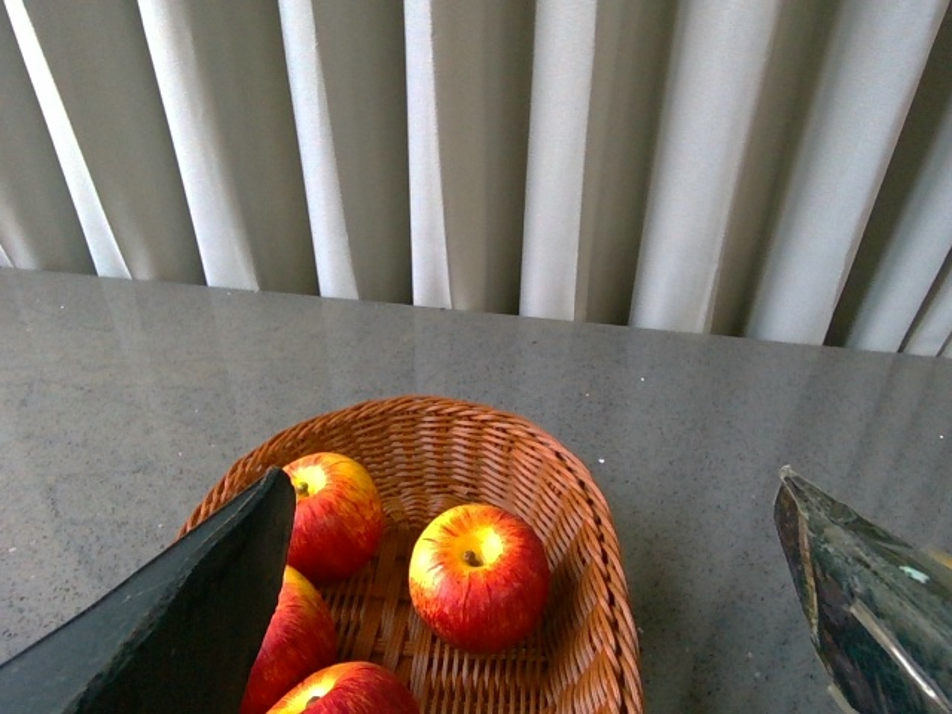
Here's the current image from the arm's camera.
In this image, is the red apple at pixel (481, 573) narrower than 17 cm? Write 1 for yes and 0 for no. Answer: 1
Please report the distance between the lens and the red apple at pixel (481, 573). (Unit: centimetres) No need to be exact. Answer: 28
What's the camera depth reading for the wicker basket (centimetres)? No need to be exact. Answer: 42
